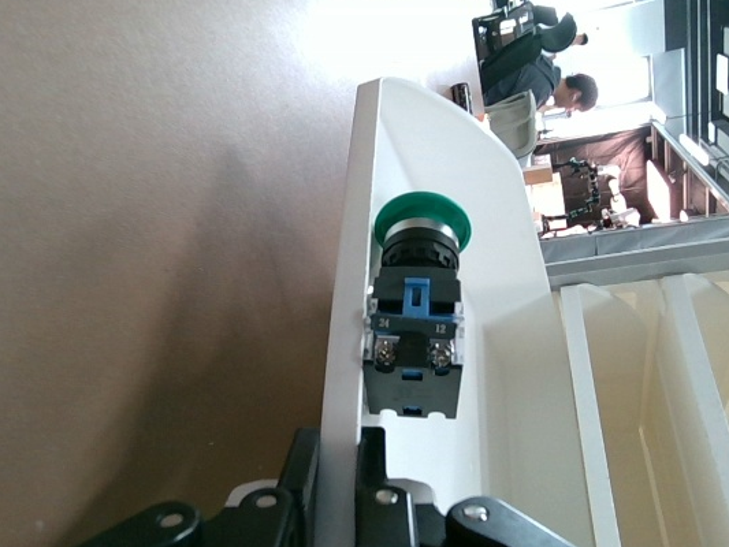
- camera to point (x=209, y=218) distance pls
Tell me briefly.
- Looking through the camera, point (x=209, y=218) is about 0.240 m away.
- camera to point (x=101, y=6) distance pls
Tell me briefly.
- Looking through the camera, point (x=101, y=6) is about 0.191 m away.
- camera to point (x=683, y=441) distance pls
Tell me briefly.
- Looking through the camera, point (x=683, y=441) is about 0.334 m away.
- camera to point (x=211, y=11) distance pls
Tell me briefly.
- Looking through the camera, point (x=211, y=11) is about 0.257 m away.
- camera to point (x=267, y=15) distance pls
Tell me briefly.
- Looking through the camera, point (x=267, y=15) is about 0.311 m away.
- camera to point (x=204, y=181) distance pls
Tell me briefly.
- Looking through the camera, point (x=204, y=181) is about 0.238 m away.
